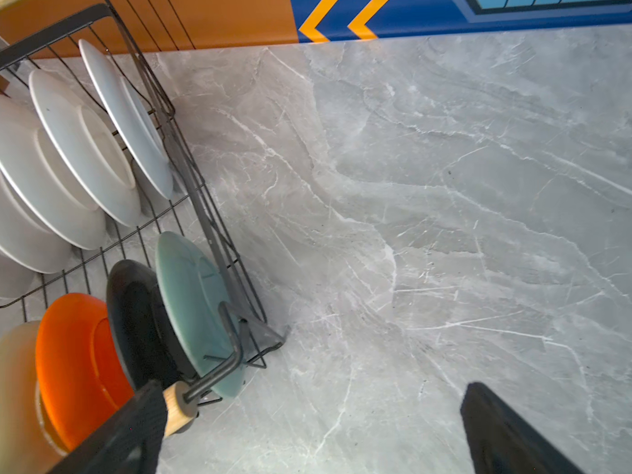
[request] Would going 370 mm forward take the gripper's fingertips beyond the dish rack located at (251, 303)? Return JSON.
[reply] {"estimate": true}
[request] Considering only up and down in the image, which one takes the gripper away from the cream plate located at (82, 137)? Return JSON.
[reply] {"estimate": "down"}
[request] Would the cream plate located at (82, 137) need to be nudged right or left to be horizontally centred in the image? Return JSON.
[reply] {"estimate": "right"}
